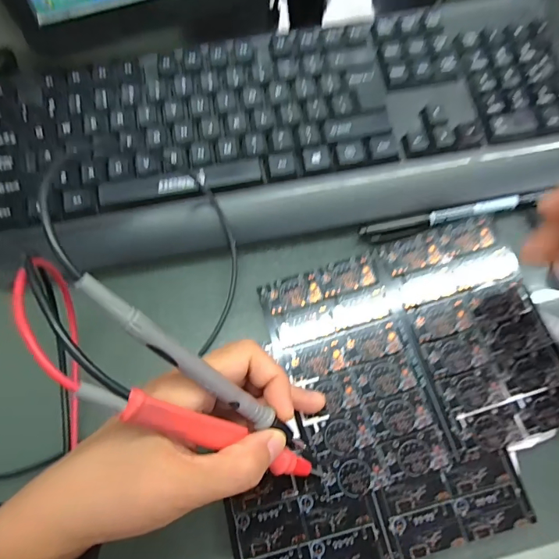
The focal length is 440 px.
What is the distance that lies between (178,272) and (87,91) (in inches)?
6.06

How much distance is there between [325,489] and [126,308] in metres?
0.154

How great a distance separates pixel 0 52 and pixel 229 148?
0.201 m

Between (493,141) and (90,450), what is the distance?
0.321 meters

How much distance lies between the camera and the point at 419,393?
0.858ft

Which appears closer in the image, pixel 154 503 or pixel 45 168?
pixel 154 503

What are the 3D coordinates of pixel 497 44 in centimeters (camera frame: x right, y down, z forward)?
(16.5, -17.4, 33.4)

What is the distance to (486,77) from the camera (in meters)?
0.326

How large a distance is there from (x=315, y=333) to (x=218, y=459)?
0.361 feet

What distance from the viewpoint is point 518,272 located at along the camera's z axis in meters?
0.282

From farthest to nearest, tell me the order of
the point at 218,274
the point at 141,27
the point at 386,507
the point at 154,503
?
the point at 141,27 → the point at 218,274 → the point at 386,507 → the point at 154,503

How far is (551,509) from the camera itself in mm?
243

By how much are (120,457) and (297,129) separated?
0.239 meters

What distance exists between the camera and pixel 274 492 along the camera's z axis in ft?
0.815

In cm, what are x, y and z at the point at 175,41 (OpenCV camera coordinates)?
(-8.6, -19.8, 39.1)

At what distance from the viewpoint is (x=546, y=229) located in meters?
0.226

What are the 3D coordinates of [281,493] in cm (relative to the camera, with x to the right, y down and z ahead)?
(0.2, 12.5, 24.8)

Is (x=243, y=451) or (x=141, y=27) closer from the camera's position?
(x=243, y=451)

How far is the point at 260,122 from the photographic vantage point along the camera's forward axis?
1.067 ft

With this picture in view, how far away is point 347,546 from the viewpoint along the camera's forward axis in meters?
0.233

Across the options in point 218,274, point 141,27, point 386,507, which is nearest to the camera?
point 386,507

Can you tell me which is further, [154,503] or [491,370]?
[491,370]

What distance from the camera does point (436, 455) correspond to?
247mm
